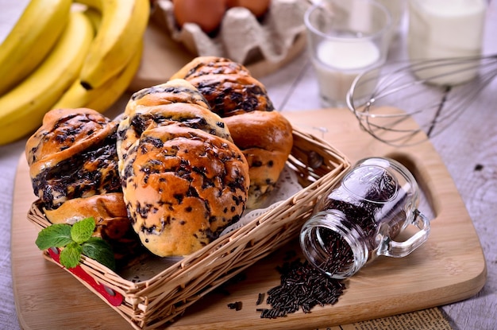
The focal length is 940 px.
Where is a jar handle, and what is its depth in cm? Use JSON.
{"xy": [410, 242], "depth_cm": 64.5}
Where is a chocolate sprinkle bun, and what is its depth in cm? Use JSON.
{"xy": [179, 170], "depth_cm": 59.8}
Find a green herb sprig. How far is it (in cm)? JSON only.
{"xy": [76, 243], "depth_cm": 60.6}
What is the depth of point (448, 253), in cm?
68.0
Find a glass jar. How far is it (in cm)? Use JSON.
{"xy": [364, 218], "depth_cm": 64.3}
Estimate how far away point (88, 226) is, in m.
0.605
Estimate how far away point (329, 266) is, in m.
0.656
